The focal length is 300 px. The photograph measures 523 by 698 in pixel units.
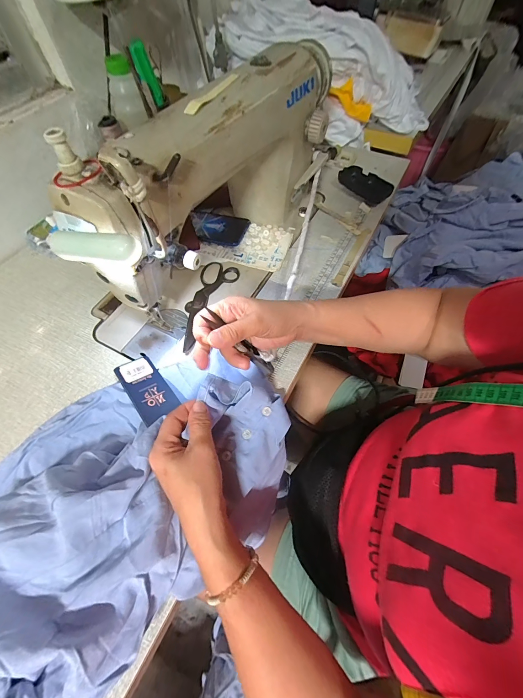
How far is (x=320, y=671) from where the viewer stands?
0.230 meters

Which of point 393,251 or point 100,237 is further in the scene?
point 393,251

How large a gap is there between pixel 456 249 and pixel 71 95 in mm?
728

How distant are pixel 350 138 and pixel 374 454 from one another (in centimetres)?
72.5

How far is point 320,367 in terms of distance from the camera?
23.02 inches

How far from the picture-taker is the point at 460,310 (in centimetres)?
34.2

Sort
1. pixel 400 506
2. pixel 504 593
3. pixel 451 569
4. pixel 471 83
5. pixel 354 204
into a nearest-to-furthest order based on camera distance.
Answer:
pixel 504 593
pixel 451 569
pixel 400 506
pixel 354 204
pixel 471 83

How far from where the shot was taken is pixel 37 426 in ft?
1.175

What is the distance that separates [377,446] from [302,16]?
820 mm

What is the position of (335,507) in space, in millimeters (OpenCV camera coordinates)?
(92, 197, 367)

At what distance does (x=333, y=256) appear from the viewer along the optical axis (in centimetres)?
50.5

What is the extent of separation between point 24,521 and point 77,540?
6.1 centimetres

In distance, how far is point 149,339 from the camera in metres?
0.425

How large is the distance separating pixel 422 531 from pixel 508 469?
0.081 meters

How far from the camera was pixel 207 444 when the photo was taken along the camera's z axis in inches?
10.84

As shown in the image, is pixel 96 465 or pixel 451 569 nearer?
pixel 451 569

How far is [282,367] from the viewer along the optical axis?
39.5 centimetres

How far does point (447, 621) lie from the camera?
0.632 feet

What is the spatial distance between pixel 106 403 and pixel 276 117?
17.21 inches

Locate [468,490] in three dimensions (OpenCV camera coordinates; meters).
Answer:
(0.156, 0.106, 0.222)

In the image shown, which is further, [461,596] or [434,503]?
[434,503]

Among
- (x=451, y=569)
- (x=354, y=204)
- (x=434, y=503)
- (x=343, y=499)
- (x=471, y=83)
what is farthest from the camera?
(x=471, y=83)

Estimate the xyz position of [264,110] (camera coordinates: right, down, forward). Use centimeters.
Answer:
(0.4, -30.1, 37.4)
